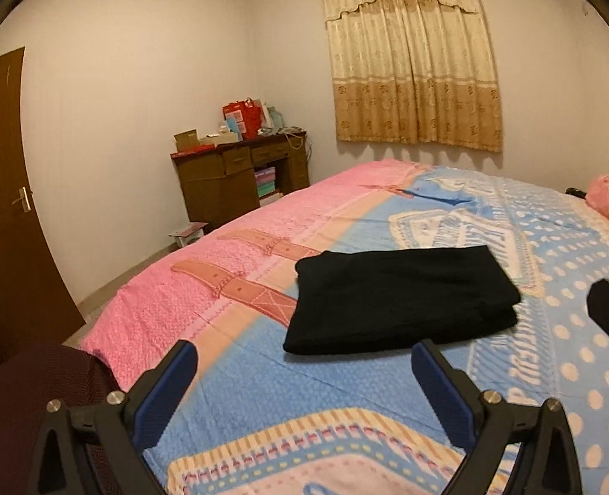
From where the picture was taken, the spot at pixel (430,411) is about 6.9 inches away.
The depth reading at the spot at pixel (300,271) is 14.5 inches.
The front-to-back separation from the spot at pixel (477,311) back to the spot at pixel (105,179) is 49.1 inches.
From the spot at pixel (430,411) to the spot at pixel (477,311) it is 5.1 inches.
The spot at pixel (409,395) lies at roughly 7.7 inches from the camera.
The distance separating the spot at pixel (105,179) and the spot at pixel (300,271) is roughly 76.1 inches.
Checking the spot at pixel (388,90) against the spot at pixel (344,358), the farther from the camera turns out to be the spot at pixel (388,90).
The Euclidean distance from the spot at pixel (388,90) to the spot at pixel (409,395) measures 93.9 inches.
